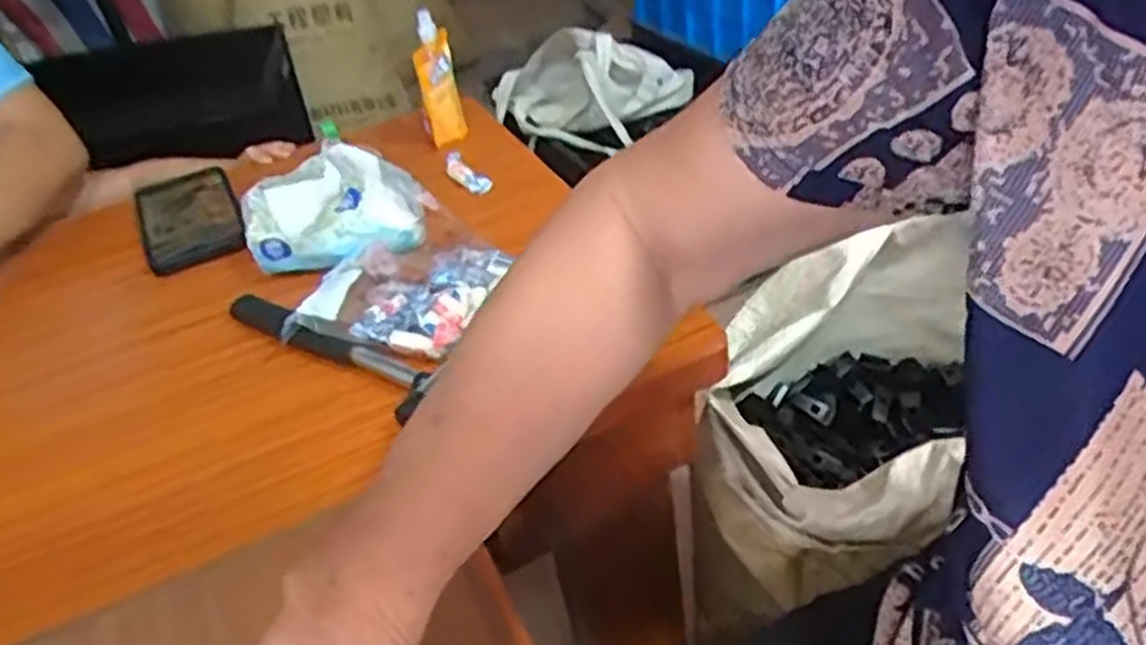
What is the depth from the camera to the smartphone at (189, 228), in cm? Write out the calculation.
Edges: (139, 235), (239, 204)
True span across the view ≈ 8.9 cm
Apparent span = √((239 − 139)² + (235 − 204)²) = 105 px
Focal length ≈ 870 px
Distance from the camera = focal length × true span / apparent span = 870 × 8.9 / 105 = 73.7 cm
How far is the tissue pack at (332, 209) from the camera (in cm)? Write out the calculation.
Edges: (244, 228), (420, 186)
True span across the view ≈ 13.7 cm
Apparent span = √((420 − 244)² + (228 − 186)²) = 181 px
Distance from the camera = focal length × true span / apparent span = 870 × 13.7 / 181 = 65.9 cm
